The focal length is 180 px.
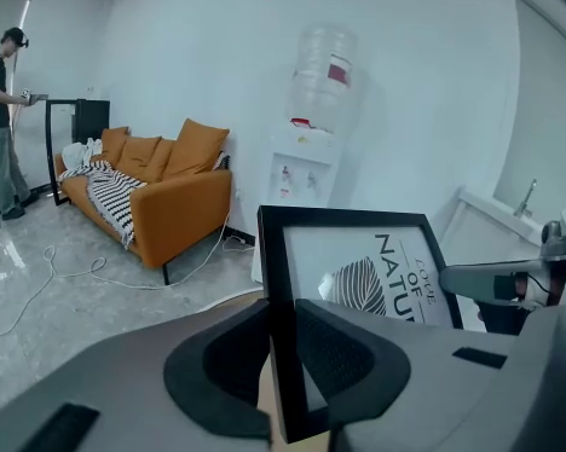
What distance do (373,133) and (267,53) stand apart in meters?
0.771

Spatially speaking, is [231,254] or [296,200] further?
[231,254]

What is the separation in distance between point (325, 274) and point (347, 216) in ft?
0.168

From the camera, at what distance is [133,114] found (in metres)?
1.263

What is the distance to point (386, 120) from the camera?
2.589ft

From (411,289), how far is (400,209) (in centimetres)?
101.4

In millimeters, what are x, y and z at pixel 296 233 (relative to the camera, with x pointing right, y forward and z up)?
(10, 130, -6)

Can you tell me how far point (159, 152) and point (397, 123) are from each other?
1.542 metres

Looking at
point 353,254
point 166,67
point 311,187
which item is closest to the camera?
point 353,254

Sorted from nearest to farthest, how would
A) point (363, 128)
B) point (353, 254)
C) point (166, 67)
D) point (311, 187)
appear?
point (353, 254), point (311, 187), point (363, 128), point (166, 67)

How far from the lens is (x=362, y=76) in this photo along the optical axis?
72.8 centimetres

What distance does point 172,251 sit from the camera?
0.879 meters

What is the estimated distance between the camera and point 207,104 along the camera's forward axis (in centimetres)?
103.5

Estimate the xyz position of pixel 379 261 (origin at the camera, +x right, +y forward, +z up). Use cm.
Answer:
(7.8, 13.8, -3.0)

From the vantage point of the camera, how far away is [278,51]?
2.555 feet

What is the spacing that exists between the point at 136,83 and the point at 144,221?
1.593 m

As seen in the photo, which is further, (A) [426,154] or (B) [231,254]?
(B) [231,254]

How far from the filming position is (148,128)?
1274mm

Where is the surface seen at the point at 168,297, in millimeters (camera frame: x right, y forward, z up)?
(-600, 845, -391)

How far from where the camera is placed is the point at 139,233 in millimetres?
681

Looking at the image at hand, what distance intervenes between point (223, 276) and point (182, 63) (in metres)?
1.571

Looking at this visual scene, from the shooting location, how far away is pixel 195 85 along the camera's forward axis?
998 millimetres

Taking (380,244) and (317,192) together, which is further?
(317,192)
